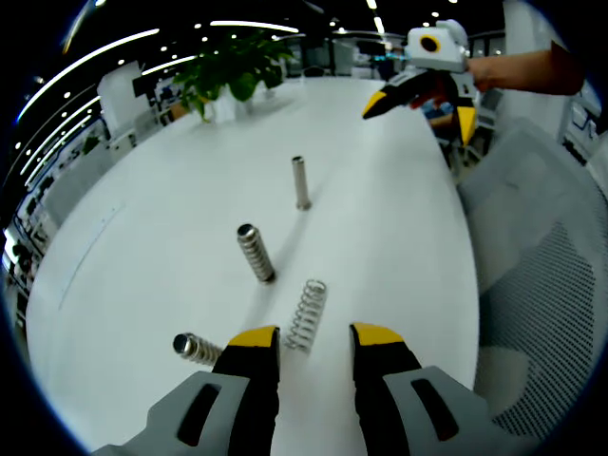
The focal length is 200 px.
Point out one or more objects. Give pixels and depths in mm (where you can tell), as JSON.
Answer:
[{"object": "loose spring", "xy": [306, 313], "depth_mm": 139}, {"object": "potted plant", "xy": [227, 71], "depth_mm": 366}, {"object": "bare pin", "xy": [299, 181], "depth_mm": 190}, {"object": "grey mesh chair", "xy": [541, 313]}]

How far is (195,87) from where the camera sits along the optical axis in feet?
1.33

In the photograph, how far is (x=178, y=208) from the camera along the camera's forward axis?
23.8cm

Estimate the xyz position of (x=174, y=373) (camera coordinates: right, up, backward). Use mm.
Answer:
(-109, -113, -102)

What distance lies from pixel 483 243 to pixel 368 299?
16.1cm

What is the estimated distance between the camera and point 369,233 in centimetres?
18.5

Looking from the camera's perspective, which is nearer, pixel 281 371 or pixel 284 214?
pixel 281 371

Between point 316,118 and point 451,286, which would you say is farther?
point 316,118

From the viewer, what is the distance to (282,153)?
0.31 metres

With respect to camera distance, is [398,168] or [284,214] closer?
[284,214]

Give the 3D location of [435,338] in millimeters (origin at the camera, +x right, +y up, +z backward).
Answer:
(92, -79, -113)

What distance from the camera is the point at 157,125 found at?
1.97m

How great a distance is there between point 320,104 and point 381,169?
417 millimetres

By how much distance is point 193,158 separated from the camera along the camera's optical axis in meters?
0.35

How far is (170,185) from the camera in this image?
28.8 centimetres

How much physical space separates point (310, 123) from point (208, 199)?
0.30 metres

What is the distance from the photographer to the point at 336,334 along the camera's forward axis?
0.13 metres

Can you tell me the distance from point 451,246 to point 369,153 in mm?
194
